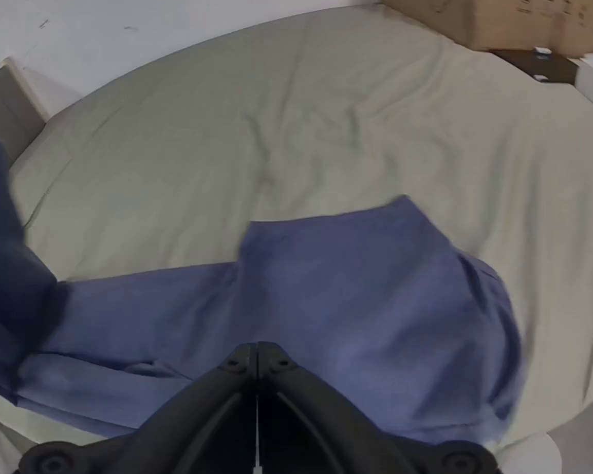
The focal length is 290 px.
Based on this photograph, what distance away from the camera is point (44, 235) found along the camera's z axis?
13.74 inches

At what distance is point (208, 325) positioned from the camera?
0.20 meters

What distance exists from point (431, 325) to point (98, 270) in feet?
1.09

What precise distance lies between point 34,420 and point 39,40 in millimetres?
1339

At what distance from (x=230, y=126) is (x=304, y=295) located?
301 mm

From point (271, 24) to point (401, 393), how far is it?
3.412 feet

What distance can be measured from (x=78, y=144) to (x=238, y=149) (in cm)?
49.9

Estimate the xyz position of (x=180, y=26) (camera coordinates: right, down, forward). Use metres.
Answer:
(-0.398, -0.768, 0.819)

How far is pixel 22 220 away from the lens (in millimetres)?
403

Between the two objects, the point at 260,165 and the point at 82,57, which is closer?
the point at 260,165

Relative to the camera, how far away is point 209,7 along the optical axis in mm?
786

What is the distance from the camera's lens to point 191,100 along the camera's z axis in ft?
1.66

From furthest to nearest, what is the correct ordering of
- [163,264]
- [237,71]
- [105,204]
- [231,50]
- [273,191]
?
[231,50]
[237,71]
[105,204]
[273,191]
[163,264]

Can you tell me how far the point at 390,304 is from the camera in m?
0.19

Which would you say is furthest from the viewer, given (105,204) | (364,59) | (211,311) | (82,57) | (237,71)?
(82,57)

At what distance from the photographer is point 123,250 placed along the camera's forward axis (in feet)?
0.96

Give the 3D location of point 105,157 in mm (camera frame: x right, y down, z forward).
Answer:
(-353, -148, 450)

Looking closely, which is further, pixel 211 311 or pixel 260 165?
pixel 260 165

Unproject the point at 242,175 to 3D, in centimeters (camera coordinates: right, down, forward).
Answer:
(-6.1, -7.1, 32.8)

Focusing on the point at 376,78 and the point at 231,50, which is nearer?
the point at 376,78

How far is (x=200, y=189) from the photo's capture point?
32.8 cm

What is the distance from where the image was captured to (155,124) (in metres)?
0.48

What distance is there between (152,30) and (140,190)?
88.3cm
